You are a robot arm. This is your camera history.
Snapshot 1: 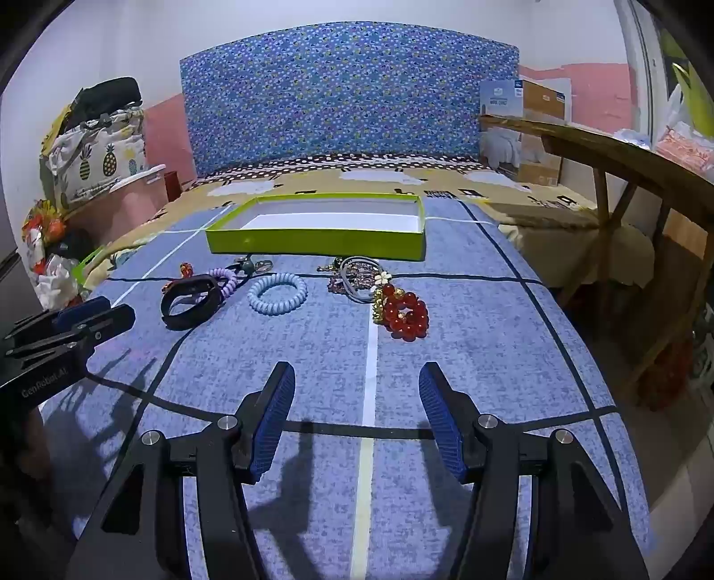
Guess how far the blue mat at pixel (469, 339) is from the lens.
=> 7.5 inches
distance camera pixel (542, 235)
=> 22.1 inches
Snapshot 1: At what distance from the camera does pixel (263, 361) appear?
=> 7.2 inches
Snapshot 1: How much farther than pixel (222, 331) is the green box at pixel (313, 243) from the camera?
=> 3.7 inches
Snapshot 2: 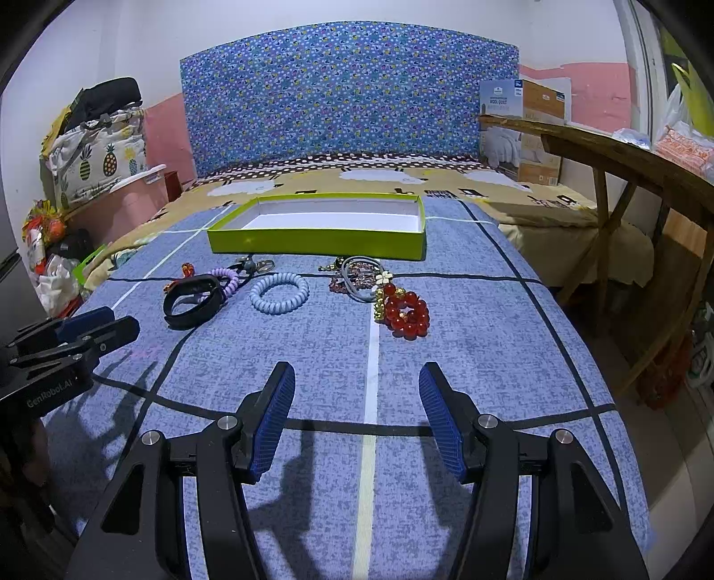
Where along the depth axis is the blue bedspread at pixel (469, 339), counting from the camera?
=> 7.6 inches
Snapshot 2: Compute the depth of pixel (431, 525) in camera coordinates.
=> 3.6 inches
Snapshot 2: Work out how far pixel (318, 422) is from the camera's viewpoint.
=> 5.6 inches
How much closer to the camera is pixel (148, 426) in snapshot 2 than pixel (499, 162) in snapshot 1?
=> 39.2 inches
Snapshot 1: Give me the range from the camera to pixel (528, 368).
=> 6.4 inches
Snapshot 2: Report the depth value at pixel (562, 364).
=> 6.3 inches
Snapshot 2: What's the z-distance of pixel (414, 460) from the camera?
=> 4.8 inches
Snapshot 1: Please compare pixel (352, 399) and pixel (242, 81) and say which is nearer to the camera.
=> pixel (352, 399)
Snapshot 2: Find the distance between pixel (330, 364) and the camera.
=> 7.1 inches
